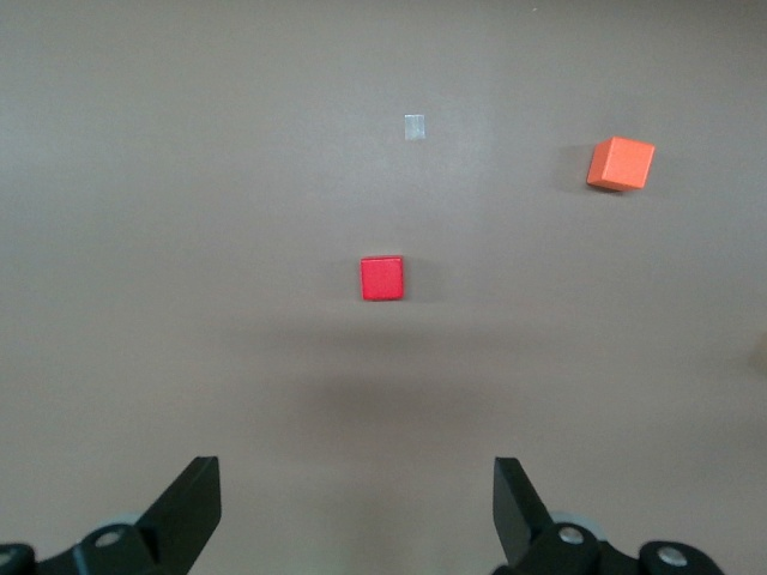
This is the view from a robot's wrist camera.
1. Sweeping a ruler's edge top-to-bottom across the picture, which object does it meet first, the orange block seen at 622,163 or the red block seen at 381,276?
the orange block
2. Suppose the camera faces due south. Is the orange block seen at 622,163 on the west or east side of the red block seen at 381,276?
west
3. For someone facing the lens head-on, which arm, right or left, would have to reach across their body to touch the orange block seen at 622,163?
right
4. Cropping slivers off the image's lower edge, which object is lost sooner, the red block seen at 381,276 or the orange block seen at 622,163?
the red block
